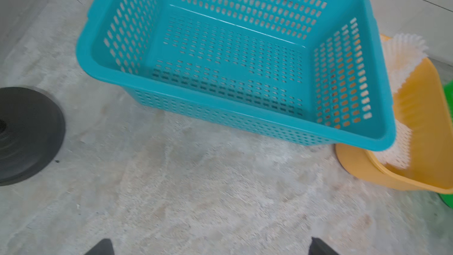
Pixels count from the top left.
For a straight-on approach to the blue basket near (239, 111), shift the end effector 1.0 inches to the right and 0.6 inches up.
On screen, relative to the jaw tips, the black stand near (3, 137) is higher.
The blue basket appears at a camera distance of 7.7 inches.
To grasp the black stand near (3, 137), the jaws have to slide left.
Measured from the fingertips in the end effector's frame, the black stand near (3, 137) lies 9.2 inches to the left, 0.8 inches down and 5.4 inches forward.
